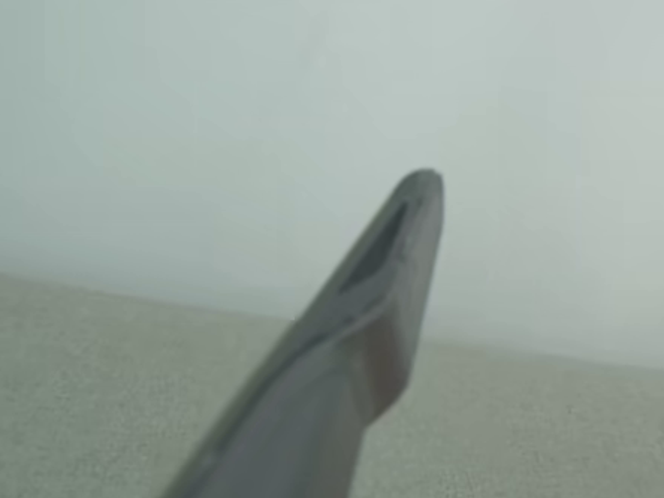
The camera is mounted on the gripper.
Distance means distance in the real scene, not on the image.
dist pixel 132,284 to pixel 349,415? That's roughly 57.3 cm.
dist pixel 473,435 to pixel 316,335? That's roughly 34.0 cm.
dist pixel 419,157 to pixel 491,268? That's roughly 11.7 cm.
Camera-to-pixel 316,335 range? 8.6 cm from the camera.
